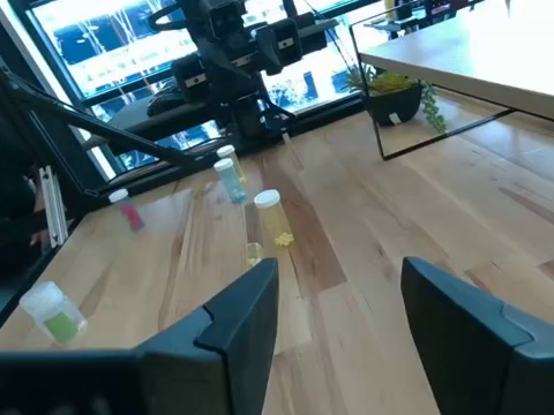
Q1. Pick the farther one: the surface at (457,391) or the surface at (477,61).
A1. Probably the surface at (477,61).

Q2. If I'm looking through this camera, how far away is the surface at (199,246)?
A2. Approximately 48.5 centimeters.

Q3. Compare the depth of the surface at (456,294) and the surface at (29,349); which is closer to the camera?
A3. The surface at (456,294).

